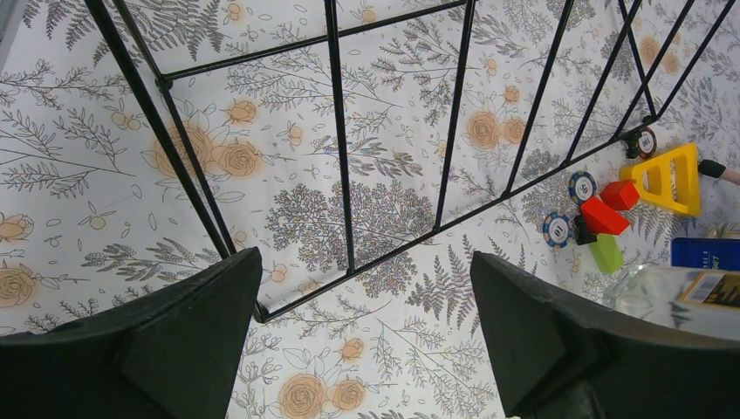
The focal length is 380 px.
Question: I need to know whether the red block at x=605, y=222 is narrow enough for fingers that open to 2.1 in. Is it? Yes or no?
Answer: Yes

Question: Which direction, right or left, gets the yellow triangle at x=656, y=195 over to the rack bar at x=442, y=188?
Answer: left

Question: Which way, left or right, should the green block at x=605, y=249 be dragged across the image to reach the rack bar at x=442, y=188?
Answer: left

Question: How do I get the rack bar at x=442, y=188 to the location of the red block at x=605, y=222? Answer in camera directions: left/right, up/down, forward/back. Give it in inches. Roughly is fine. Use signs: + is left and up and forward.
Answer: [-8, -1, 3]

